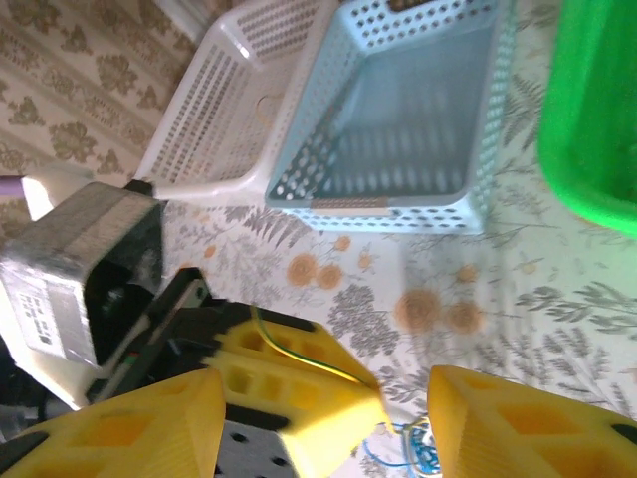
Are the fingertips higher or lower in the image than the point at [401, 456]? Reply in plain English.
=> The fingertips are higher in the image.
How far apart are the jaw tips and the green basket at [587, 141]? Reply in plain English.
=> The green basket is located 29.2 cm from the end effector's fingertips.
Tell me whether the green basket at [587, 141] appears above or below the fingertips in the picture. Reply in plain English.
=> The green basket at [587, 141] appears above the fingertips in the picture.
